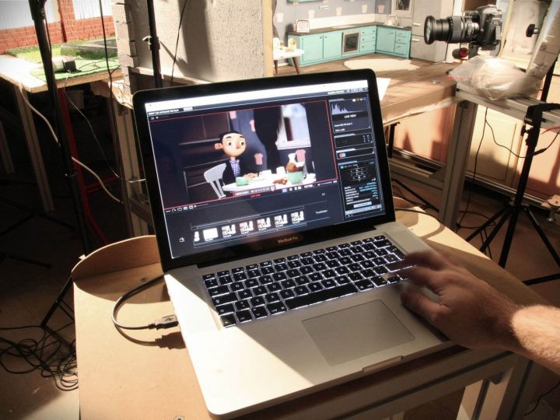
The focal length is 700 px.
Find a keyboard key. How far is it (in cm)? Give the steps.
Pixel: (320, 296)
Endpoints: (286, 305), (355, 288)
Span in pixels = √((355 - 286)² + (305 - 288)²) = 71 px
Physical span ≈ 9.2 cm
Depth = focal length · physical span / span in pixels = 700 · 9.2 / 71 = 90.7 cm
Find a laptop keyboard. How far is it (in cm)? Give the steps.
Pixel: (303, 279)
Endpoints: (211, 299), (403, 256)
Span in pixels = √((403 - 211)² + (299 - 256)²) = 197 px
Physical span ≈ 26.0 cm
Depth = focal length · physical span / span in pixels = 700 · 26.0 / 197 = 92.4 cm
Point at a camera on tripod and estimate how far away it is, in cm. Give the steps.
Pixel: (467, 29)
Endpoints: (424, 33), (501, 27)
Span in pixels = √((501 - 424)² + (33 - 27)²) = 77 px
Physical span ≈ 18.5 cm
Depth = focal length · physical span / span in pixels = 700 · 18.5 / 77 = 168.2 cm
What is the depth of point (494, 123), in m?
2.218
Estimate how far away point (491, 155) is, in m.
2.279
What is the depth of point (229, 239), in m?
0.963
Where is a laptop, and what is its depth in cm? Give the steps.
Pixel: (278, 233)
Endpoints: (240, 82), (317, 390)
Span in pixels = √((317 - 240)² + (390 - 82)²) = 317 px
Physical span ≈ 42.9 cm
Depth = focal length · physical span / span in pixels = 700 · 42.9 / 317 = 94.7 cm
